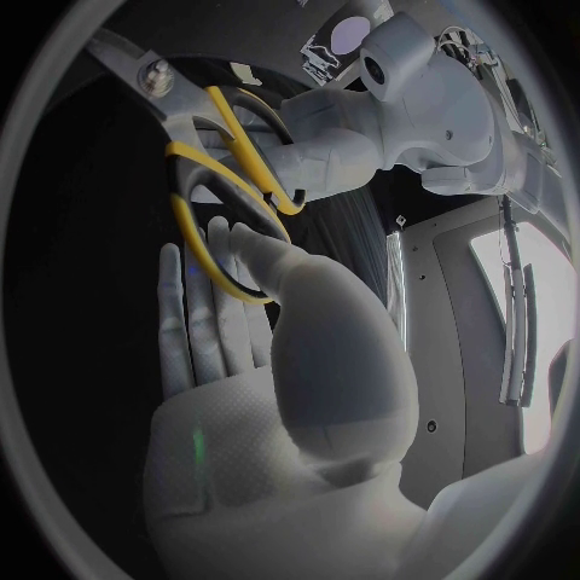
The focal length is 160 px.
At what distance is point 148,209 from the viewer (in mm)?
292

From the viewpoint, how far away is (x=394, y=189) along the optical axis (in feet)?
6.320

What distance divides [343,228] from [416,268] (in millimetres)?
1395

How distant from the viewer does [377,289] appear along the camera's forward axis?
148.1 centimetres

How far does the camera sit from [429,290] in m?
1.369

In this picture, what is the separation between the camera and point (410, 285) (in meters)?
1.605

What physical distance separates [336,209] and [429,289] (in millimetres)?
1374

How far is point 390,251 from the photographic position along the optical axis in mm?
2127

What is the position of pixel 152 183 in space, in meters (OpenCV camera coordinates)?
(-0.341, -0.220, 0.302)

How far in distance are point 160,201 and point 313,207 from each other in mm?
682

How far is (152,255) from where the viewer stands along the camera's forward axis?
296mm

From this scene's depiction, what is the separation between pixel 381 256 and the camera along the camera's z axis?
1809 millimetres

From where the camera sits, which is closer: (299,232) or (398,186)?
(299,232)

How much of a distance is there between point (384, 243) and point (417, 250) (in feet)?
1.629

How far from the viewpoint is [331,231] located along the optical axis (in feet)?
2.942

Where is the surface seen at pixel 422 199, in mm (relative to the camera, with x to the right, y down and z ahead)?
(2057, -1074, 1780)

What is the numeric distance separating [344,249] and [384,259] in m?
1.362

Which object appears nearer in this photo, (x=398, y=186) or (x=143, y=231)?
(x=143, y=231)

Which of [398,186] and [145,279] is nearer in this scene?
[145,279]

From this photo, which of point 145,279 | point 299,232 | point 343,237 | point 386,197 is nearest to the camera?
point 145,279

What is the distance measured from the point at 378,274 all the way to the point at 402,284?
1.473 ft

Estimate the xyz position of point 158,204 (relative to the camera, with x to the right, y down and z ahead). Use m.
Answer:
(-0.315, -0.169, 0.312)

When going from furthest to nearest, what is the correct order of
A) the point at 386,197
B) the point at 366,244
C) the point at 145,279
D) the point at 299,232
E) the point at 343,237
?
the point at 386,197 → the point at 366,244 → the point at 343,237 → the point at 299,232 → the point at 145,279
